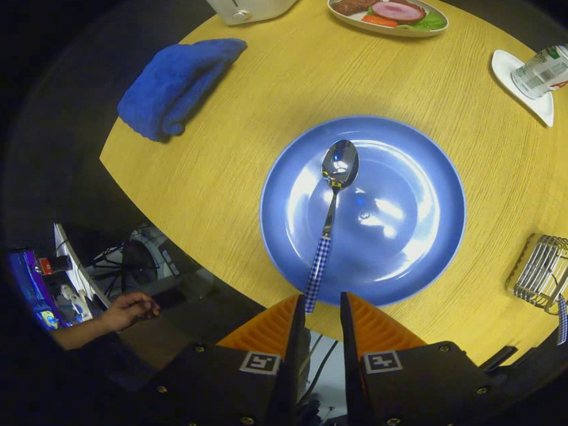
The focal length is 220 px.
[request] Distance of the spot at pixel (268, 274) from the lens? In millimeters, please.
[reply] ~247 millimetres
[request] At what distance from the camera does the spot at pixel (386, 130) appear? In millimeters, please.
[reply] ~190 millimetres
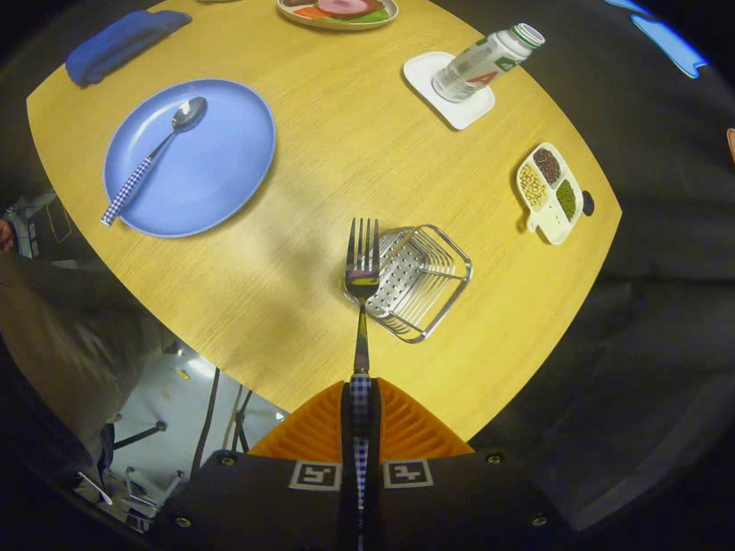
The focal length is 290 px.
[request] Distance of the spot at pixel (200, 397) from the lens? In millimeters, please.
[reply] ~1004 millimetres
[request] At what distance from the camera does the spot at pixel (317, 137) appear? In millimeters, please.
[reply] ~301 millimetres
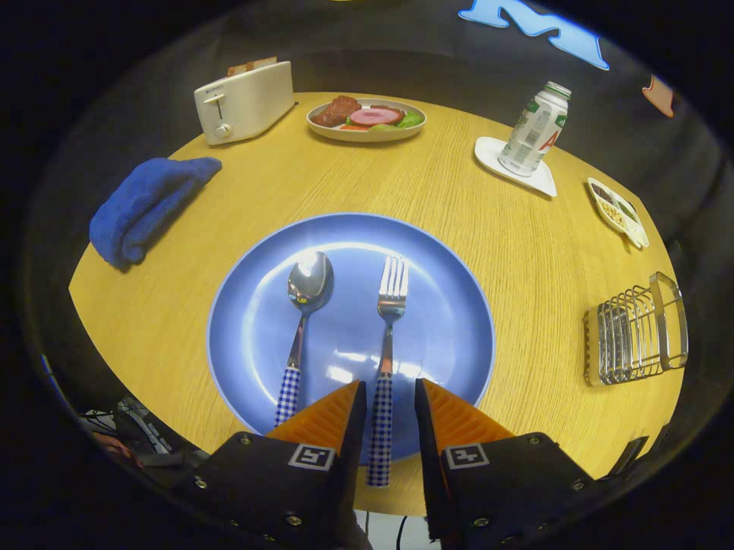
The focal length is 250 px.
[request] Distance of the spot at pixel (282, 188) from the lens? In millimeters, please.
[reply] ~270 millimetres
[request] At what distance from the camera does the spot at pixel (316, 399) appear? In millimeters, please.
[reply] ~146 millimetres
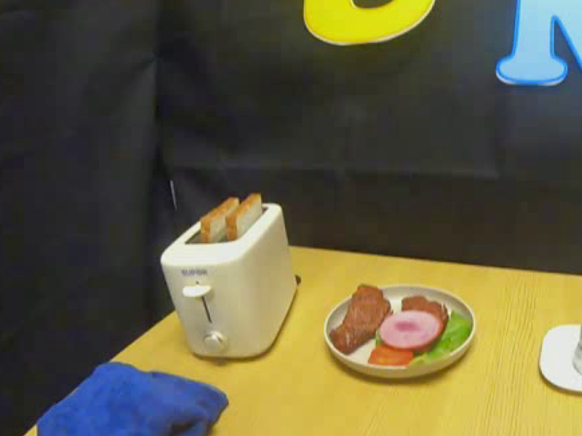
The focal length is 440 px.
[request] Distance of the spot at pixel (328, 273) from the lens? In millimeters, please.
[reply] ~808 millimetres
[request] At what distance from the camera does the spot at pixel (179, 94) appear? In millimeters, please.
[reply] ~978 millimetres
